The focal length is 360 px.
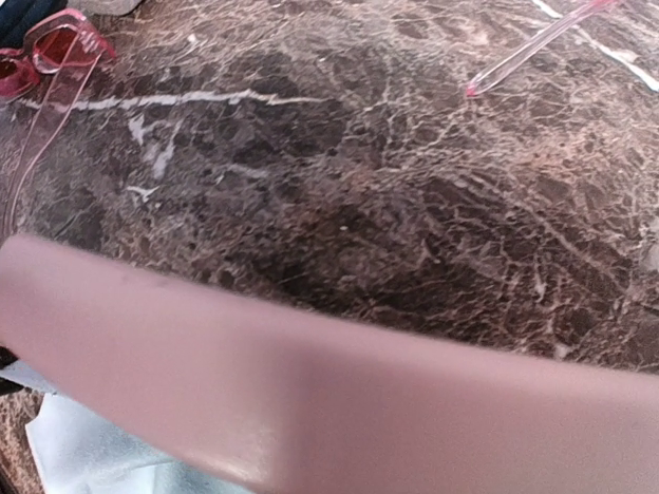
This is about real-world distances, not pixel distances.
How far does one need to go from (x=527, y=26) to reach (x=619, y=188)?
0.263 ft

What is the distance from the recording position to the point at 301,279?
11.3 cm

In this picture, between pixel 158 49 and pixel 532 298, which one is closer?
pixel 532 298

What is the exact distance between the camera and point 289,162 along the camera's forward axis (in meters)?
0.124

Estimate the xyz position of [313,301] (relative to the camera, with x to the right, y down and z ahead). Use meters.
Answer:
(-0.005, 0.017, 0.110)

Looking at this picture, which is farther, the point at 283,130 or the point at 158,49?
the point at 158,49

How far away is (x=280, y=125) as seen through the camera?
129 mm

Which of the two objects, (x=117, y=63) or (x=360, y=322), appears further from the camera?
(x=117, y=63)

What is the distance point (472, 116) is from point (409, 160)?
0.030 metres

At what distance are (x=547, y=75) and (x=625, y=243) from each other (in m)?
0.071

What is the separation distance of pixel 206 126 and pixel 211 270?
6.1cm

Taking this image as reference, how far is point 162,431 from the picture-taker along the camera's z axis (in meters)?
0.082

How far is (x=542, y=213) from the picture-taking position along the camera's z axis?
0.104 meters

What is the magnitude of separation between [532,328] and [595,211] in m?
0.047

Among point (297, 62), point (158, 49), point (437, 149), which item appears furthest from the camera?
point (158, 49)

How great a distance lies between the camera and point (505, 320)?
3.86 inches

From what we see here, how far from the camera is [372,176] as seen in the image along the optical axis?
4.62 inches

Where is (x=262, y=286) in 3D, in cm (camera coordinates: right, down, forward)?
(-2.1, 1.3, 11.4)

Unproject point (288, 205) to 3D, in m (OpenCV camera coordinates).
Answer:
(-0.014, -0.014, 0.120)

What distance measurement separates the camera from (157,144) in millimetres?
140

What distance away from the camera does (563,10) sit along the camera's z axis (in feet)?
0.400

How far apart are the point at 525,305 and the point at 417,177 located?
5.3cm

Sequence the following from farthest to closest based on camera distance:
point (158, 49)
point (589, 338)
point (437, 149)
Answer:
point (158, 49)
point (437, 149)
point (589, 338)
